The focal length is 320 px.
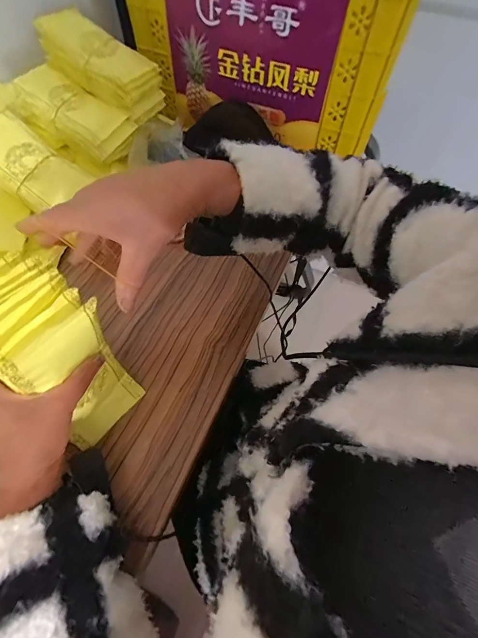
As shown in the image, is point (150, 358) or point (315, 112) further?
point (315, 112)

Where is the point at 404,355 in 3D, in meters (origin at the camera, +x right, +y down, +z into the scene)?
(0.111, 0.024, 0.215)

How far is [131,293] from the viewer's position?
0.926ft

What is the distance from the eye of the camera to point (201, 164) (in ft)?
0.896

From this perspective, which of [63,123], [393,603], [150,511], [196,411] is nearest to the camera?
[393,603]

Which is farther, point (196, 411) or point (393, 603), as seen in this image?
point (196, 411)

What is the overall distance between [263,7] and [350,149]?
0.255 meters

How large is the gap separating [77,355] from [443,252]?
0.320 m

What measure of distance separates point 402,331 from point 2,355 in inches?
11.32

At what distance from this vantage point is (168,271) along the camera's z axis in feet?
1.456

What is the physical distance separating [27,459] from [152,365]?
0.180 m

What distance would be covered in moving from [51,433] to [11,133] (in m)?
0.426

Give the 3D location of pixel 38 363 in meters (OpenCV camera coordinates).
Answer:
(-0.160, 0.035, 0.258)

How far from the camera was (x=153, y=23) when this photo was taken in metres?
0.518

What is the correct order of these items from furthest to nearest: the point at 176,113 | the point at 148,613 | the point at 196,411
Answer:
the point at 176,113
the point at 196,411
the point at 148,613

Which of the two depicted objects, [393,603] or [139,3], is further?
[139,3]

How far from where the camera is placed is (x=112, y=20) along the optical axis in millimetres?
805

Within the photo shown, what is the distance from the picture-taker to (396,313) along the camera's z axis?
230 mm

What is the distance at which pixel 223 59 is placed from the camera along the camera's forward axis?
51.3 centimetres

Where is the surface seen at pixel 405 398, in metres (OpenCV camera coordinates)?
(0.101, 0.048, 0.195)

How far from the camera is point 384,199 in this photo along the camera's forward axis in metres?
0.307

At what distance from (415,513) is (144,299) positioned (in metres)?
0.371

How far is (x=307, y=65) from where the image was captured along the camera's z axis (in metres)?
0.479
